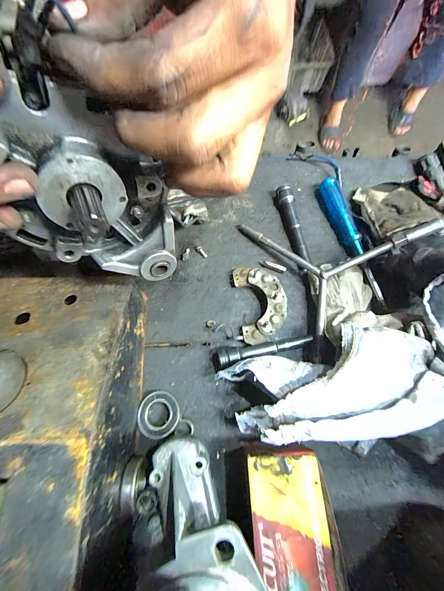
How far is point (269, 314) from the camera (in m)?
0.32
